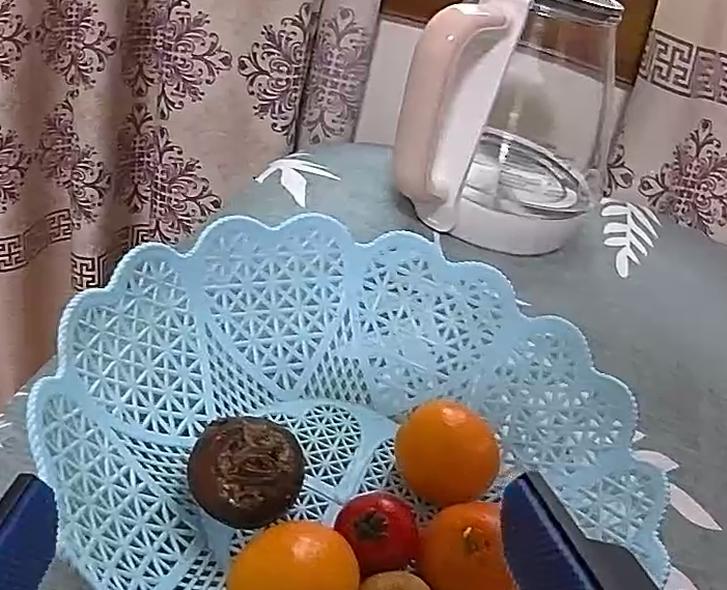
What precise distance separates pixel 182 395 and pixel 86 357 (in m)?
0.047

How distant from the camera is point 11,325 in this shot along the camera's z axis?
2.548ft

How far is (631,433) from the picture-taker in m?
0.231

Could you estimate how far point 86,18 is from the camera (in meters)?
0.581

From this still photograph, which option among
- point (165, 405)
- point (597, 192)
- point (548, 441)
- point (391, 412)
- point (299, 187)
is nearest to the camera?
point (165, 405)

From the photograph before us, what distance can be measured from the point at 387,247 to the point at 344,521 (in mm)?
130

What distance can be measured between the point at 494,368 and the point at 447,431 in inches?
2.26

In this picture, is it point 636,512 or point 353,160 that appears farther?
point 353,160

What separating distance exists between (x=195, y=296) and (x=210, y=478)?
0.079m

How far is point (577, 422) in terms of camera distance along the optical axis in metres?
0.248

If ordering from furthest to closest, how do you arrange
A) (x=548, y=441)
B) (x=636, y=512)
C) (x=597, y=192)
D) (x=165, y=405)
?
1. (x=597, y=192)
2. (x=548, y=441)
3. (x=165, y=405)
4. (x=636, y=512)

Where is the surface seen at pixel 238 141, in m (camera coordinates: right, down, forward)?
(-0.128, -0.160, 0.642)

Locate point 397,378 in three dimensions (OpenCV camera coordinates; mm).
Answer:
(15, 37, 283)

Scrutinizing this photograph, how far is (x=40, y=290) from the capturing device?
2.581 ft

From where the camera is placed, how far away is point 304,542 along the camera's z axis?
17.3 cm

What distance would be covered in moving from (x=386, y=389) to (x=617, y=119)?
458 mm

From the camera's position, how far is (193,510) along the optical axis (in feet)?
0.688

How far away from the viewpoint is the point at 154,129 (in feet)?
2.234

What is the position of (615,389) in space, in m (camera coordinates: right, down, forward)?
(0.103, 0.037, 0.244)

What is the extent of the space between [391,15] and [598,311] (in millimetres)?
392

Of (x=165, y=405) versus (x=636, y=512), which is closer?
(x=636, y=512)

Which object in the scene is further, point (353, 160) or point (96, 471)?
point (353, 160)

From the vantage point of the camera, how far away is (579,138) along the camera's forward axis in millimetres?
453
